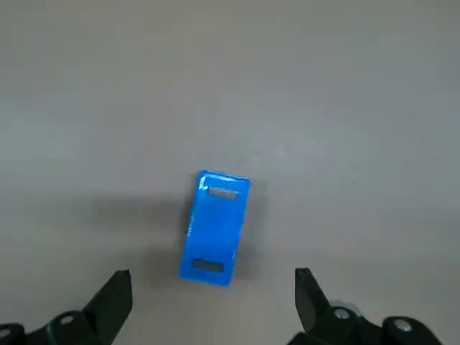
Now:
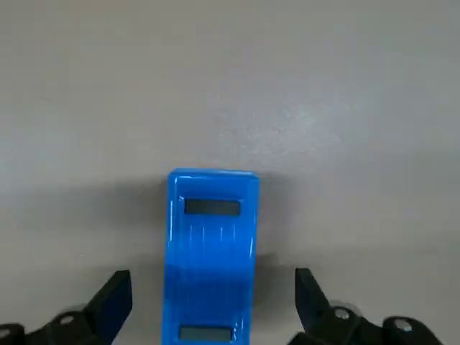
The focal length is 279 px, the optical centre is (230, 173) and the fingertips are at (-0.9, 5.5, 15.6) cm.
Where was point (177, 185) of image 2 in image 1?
[204, 179]
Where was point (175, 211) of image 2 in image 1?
[201, 196]
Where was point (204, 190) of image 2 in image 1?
[218, 184]
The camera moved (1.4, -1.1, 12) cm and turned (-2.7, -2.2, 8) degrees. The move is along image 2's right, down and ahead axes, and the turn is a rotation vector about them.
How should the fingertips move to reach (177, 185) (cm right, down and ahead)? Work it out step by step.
Match in image 1: (204, 179)
Lens distortion: small
Without the rotation = (204, 179) rotated by (2.7, 2.2, -8) degrees = (215, 169)
Disparity in x = 215 - 177 = 38 px
Pixels from centre = 215 - 230 = -15 px
Depth = (focal length * move right - pixels from centre * move ahead) / disparity = (279 * 1.4 - (-15) * 12) / 38 = (390.6 - (-180)) / 38 = 570.6 / 38 = 15.0 cm
Right of the camera = (x - centre x) * depth / focal length = (177 - 230) * 15.0 / 279 = -2.8 cm
Down from the camera = (y - centre y) * depth / focal length = (185 - 173) * 15.0 / 279 = 0.6 cm
Offset = (right, down, depth) - fingertips = (-2.8, 0.6, 15.0) - (-0.9, 5.5, 15.6) = (-1.9, -4.9, -0.6) cm
If I closed now, would that point be between the fingertips? no
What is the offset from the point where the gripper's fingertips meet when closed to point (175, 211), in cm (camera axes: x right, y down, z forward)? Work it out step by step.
Match in image 1: (201, 196)
Lens distortion: small
Without the rotation = (201, 196) rotated by (2.7, 2.2, -8) degrees = (214, 186)
Disparity in x = 214 - 175 = 39 px
Pixels from centre = 214 - 230 = -16 px
Depth = (focal length * move right - pixels from centre * move ahead) / disparity = (279 * 1.4 - (-16) * 12) / 39 = (390.6 - (-192)) / 39 = 582.6 / 39 = 14.9 cm
Right of the camera = (x - centre x) * depth / focal length = (175 - 230) * 14.9 / 279 = -2.9 cm
Down from the camera = (y - centre y) * depth / focal length = (211 - 173) * 14.9 / 279 = 2.0 cm
Offset = (right, down, depth) - fingertips = (-2.9, 2.0, 14.9) - (-0.9, 5.5, 15.6) = (-2.0, -3.5, -0.7) cm
If I closed now, would that point be between the fingertips? no
